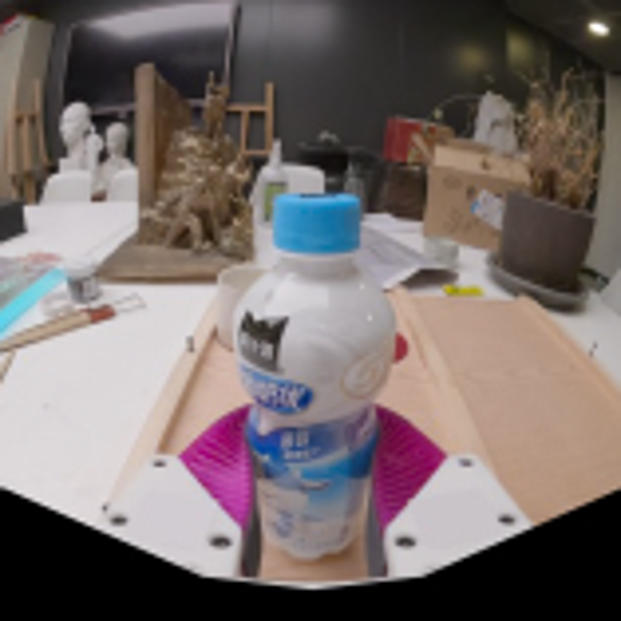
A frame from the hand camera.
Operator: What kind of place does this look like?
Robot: An art studio or workshop.
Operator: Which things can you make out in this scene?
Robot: I can see a bottle, wooden boards, a cardboard box, a potted dry plant, white busts, easels, a large dark screen and some papers.
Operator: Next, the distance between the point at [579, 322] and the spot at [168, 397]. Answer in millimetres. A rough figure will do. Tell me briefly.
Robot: Roughly 712 millimetres.
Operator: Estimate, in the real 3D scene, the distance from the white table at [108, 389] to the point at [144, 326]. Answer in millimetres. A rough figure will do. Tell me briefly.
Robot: Around 132 millimetres, point to point.
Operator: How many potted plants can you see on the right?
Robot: There is one potted plant on the right.
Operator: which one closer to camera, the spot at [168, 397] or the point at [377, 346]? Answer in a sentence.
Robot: The point at [377, 346] is closer.
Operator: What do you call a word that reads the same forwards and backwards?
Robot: A word that reads the same in both directions is called a palindrome.
